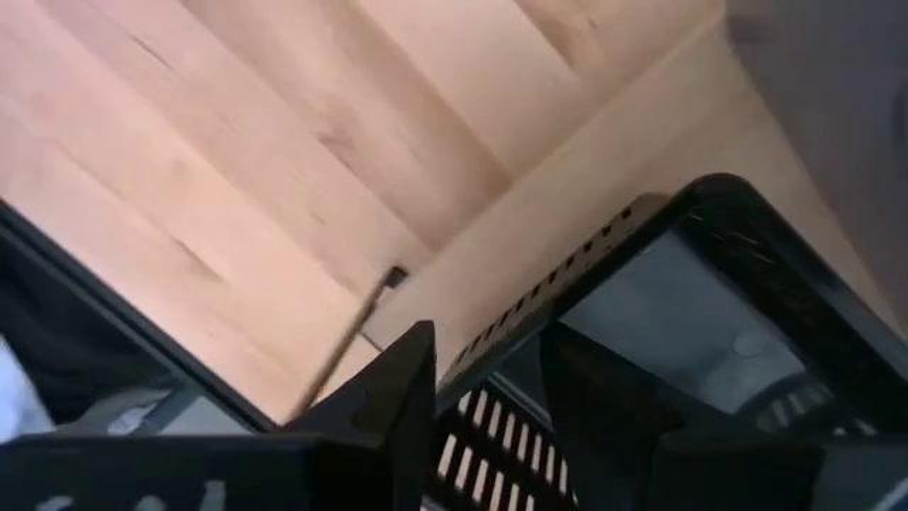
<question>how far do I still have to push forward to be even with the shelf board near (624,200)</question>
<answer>4 centimeters.</answer>
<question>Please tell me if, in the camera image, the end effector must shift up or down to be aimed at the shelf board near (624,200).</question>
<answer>Up.</answer>
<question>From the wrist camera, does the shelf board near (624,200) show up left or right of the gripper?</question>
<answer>Right.</answer>
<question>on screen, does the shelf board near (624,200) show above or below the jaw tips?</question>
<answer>Above.</answer>
